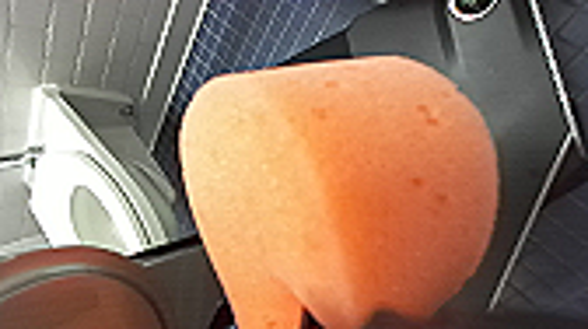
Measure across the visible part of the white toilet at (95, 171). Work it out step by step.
True size ≈ 34.8 cm
Endpoints: (33, 171), (159, 171)
Size in pixels = 159 - 33 = 126 px
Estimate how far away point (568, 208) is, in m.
0.548
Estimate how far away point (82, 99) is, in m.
0.943
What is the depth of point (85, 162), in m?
0.765
